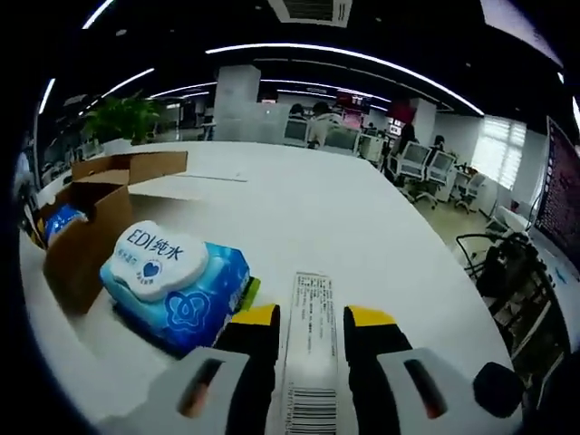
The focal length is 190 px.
Point 456,141 has a depth from the camera of 3.32 m.
Ranking point 328,353 and point 201,101 by depth, the farther comes out as point 201,101.
As far as I can tell, point 419,178 is 2.49 m from the camera.
The image puts point 432,209 at a depth of 2.66 m.
Comparing point 427,86 with point 279,143, the nearer to the camera is point 279,143.
